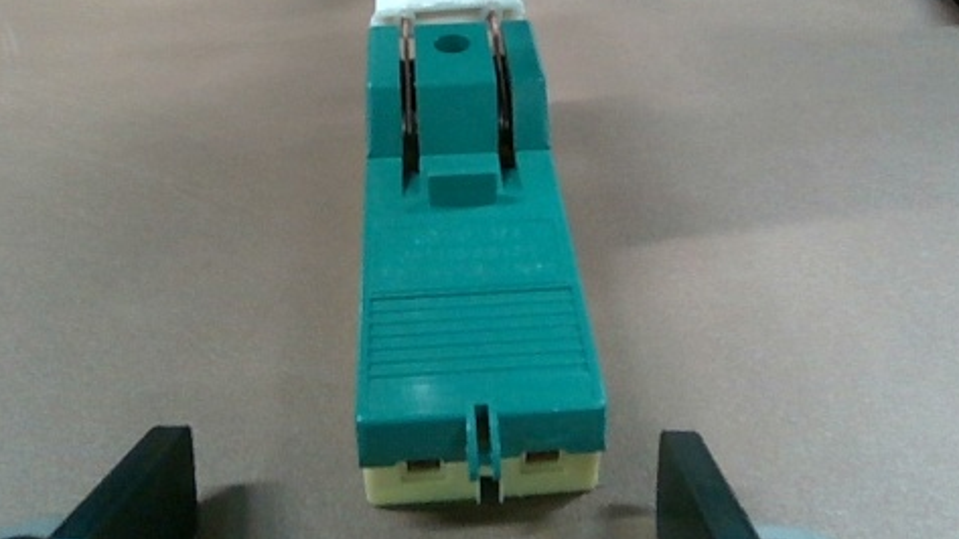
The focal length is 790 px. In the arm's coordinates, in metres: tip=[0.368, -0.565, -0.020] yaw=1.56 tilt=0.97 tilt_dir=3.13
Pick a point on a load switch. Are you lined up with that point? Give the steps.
Load switch: at (473, 292)
Spot straight below the gripper: (425, 475)
Error right in the image ~ 0.011 m
Error up in the image ~ 0.014 m
Image right, in the arm's axes = (cos(yaw), sin(yaw)) = (cos(1.56), sin(1.56)) = (0.011, 1.000)
Image up, in the arm's axes = (-sin(yaw), cos(yaw)) = (-1.000, 0.011)
Move = error right * image right + error up * image up = 0.011 * (0.011, 1.000) + 0.014 * (-1.000, 0.011) = (-0.014, 0.011) m
New position = tip + move = (0.368, -0.565) + (-0.014, 0.011) = (0.354, -0.554) m
Length of the move = sqrt((-0.014)**2 + 0.011**2) = 0.018 m
Lined up (within 0.02 m)? 0.018 < 0.02, so yes
